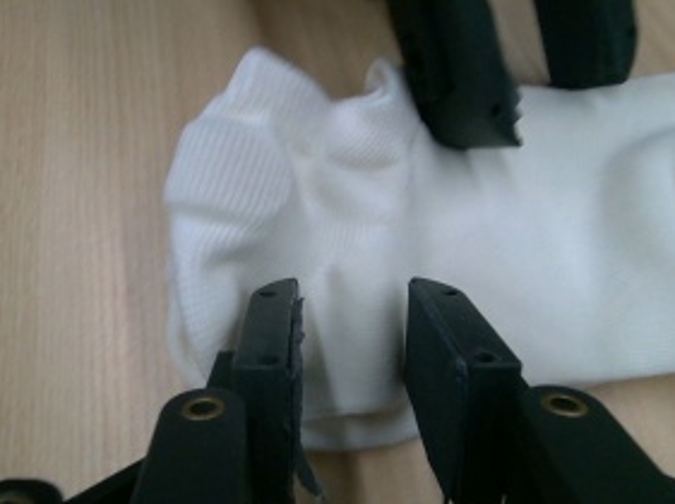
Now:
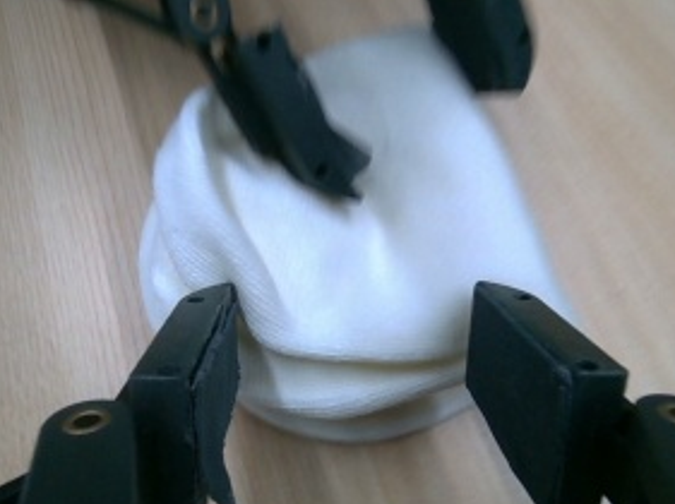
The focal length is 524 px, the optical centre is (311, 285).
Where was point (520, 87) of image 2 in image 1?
moved
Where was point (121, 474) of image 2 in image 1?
on the gripper
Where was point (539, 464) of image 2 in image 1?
on the gripper
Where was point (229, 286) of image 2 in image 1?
moved
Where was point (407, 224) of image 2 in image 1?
hidden
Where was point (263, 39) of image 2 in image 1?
moved
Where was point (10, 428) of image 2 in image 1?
out of view
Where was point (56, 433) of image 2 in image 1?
on the gripper
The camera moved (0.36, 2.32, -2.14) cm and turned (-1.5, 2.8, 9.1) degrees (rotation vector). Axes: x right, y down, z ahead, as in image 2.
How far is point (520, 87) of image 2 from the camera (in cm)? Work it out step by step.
In image 1: it moved, so can't triangulate
Depth by eye ≈ 12.1 cm
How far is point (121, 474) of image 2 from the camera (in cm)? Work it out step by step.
In image 1: it moves with the camera, so can't triangulate
Depth by eye ≈ 5.3 cm
